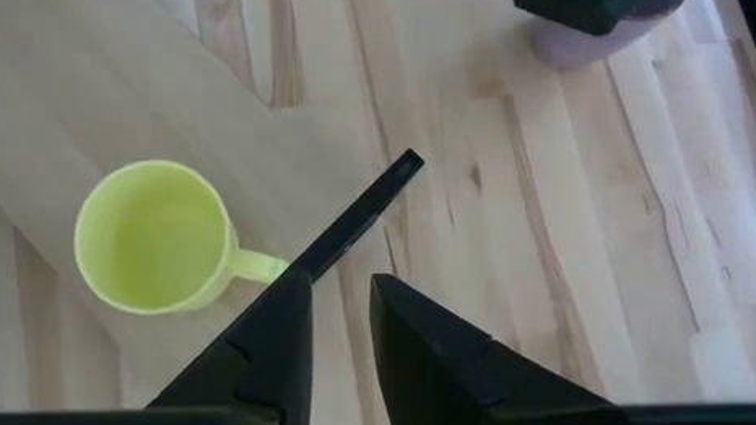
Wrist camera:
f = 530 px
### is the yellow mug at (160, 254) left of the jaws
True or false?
True.

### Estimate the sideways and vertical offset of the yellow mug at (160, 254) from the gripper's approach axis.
Left by 0.112 metres; down by 0.106 metres.

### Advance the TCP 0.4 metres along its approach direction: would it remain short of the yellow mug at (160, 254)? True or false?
False.

